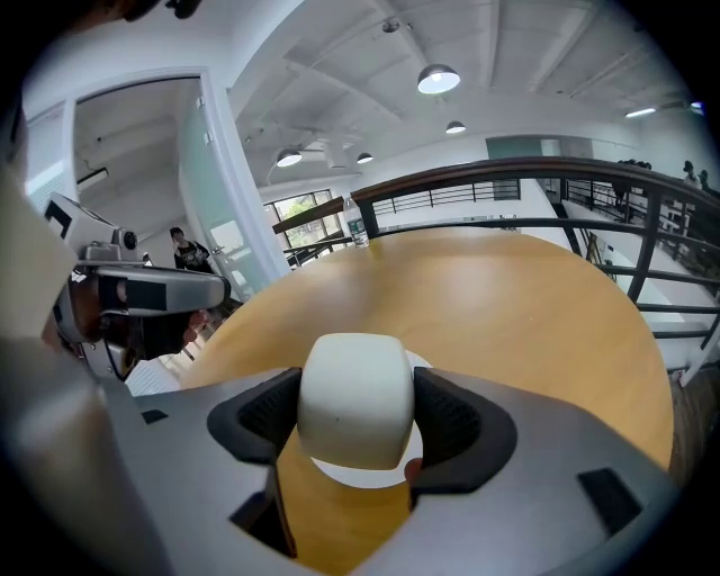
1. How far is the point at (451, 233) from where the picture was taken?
54.8 centimetres
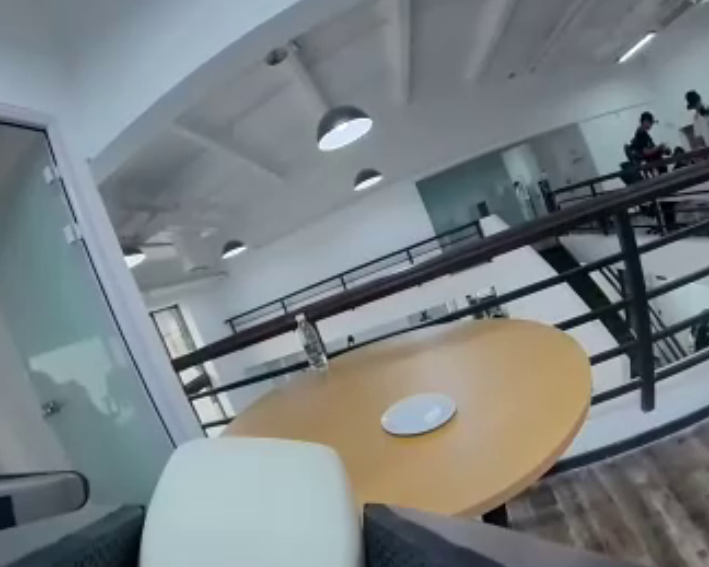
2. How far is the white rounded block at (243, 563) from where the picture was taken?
5.4 centimetres
